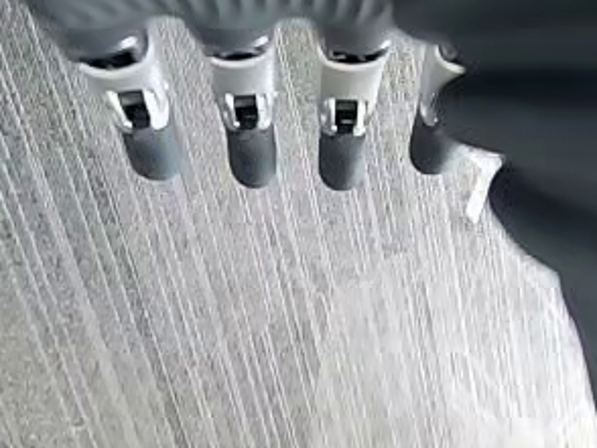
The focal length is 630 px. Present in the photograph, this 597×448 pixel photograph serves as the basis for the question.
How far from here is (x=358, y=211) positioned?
2.369 feet

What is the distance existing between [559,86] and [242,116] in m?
0.14

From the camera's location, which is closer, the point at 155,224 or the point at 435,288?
the point at 155,224

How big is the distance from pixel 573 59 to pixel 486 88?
0.044 feet

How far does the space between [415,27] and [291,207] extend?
1.959 feet

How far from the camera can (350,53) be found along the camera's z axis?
0.16 meters

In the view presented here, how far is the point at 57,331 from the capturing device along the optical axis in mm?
588

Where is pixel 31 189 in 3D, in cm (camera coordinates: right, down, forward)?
(-21.6, -2.9, 54.8)

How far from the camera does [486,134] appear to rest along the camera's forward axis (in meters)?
0.07

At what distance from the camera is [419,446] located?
2.856ft

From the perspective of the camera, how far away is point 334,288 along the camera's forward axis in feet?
2.40

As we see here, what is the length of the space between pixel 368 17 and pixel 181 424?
60.6cm

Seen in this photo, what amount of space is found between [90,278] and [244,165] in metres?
0.41

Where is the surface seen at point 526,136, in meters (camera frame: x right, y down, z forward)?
(0.024, -0.009, 0.065)

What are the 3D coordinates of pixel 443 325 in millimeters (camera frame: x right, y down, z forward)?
(197, 137, 838)

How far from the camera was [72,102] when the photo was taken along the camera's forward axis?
54.6cm

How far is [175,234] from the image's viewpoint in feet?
2.03

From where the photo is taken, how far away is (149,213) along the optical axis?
23.66 inches

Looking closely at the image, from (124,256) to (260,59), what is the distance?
1.519ft
